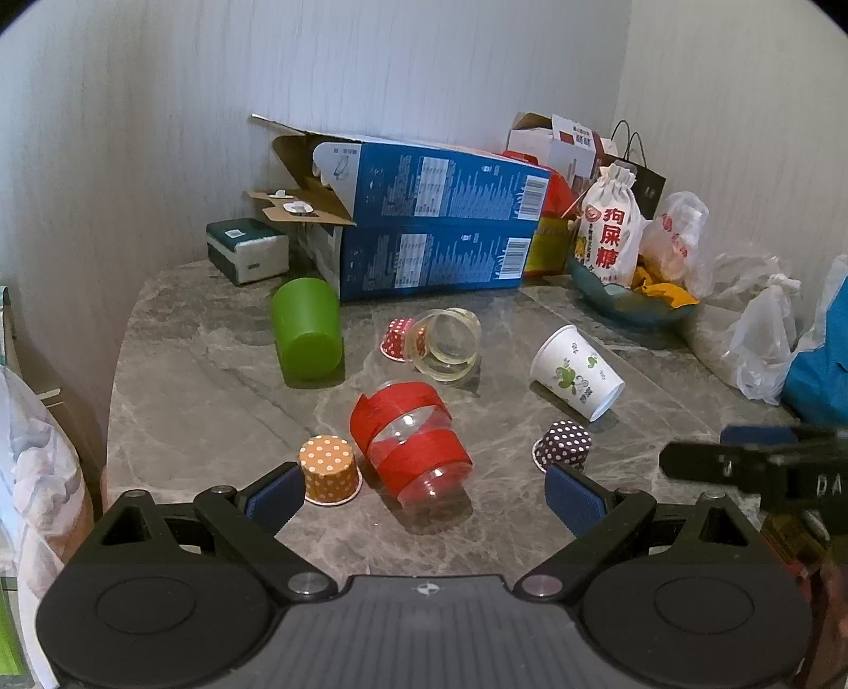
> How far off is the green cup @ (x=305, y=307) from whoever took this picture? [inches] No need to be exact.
14 in
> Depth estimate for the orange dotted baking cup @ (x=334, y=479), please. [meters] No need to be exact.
0.25 m
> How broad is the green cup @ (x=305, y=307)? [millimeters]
61 mm
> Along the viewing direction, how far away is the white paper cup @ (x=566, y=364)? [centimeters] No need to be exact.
36 cm
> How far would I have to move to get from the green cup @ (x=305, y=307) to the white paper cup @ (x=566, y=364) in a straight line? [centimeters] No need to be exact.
25 cm
